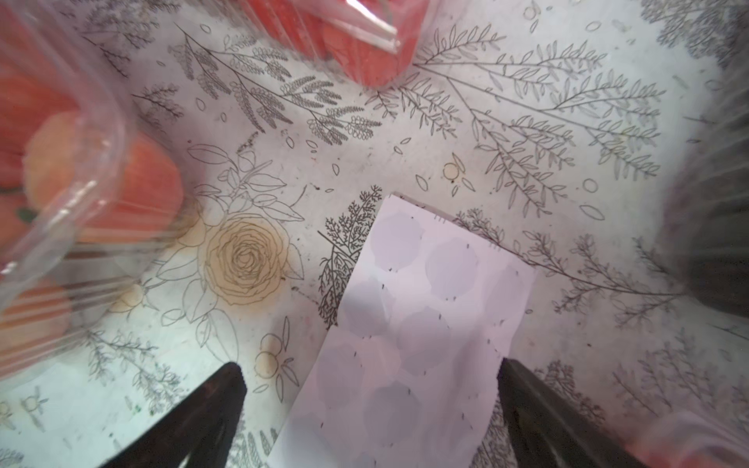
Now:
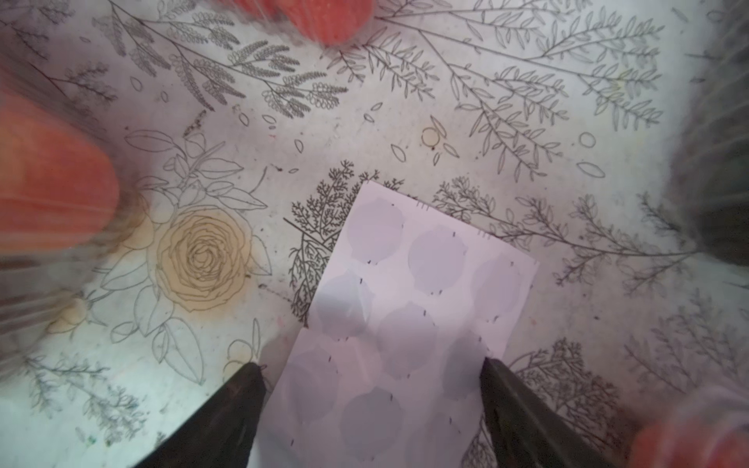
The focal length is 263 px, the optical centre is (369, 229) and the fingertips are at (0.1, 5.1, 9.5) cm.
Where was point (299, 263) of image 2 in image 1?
[328, 272]
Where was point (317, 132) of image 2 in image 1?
[352, 159]
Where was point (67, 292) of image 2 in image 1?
[128, 279]
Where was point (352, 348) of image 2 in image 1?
[375, 346]
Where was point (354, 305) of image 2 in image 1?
[377, 308]
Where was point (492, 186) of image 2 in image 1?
[503, 219]
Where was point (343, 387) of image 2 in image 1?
[366, 380]
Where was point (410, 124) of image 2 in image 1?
[434, 159]
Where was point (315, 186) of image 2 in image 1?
[347, 205]
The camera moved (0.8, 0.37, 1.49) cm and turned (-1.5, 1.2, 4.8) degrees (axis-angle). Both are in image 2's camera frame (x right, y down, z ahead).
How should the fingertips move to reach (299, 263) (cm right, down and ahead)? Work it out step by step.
In image 1: (328, 272)
Lens distortion: small
Without the rotation = (328, 272) rotated by (1.5, -1.2, -4.8) degrees = (326, 269)
Disparity in x = 326 - 299 = 27 px
Pixels from centre = 326 - 369 = -43 px
Depth = (focal length · move right - pixels from centre · move ahead) / disparity = (263 · 0.8 - (-43) · 1.49) / 27 = (210.4 - (-64.07)) / 27 = 274.47 / 27 = 10.2 cm
Right of the camera = (x - centre x) · depth / focal length = (299 - 369) · 10.2 / 263 = -2.7 cm
Down from the camera = (y - centre y) · depth / focal length = (263 - 229) · 10.2 / 263 = 1.3 cm
From the fingertips = (right, down, depth) - fingertips = (-2.7, 1.3, 10.2) - (0.1, 5.1, 9.5) = (-2.8, -3.8, 0.7) cm
Between the fingers? no
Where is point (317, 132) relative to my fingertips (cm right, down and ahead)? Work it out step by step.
In image 1: (352, 159)
Lens distortion: small
Without the rotation = (352, 159) rotated by (1.5, -1.2, -4.8) degrees = (340, 153)
Disparity in x = 340 - 317 = 23 px
Pixels from centre = 340 - 369 = -29 px
Depth = (focal length · move right - pixels from centre · move ahead) / disparity = (263 · 0.8 - (-29) · 1.49) / 23 = (210.4 - (-43.21)) / 23 = 253.61 / 23 = 11.0 cm
Right of the camera ≈ -2.2 cm
Down from the camera ≈ -3.8 cm
From the fingertips = (right, down, depth) - fingertips = (-2.2, -3.8, 11.0) - (0.1, 5.1, 9.5) = (-2.3, -8.9, 1.5) cm
Between the fingers? no
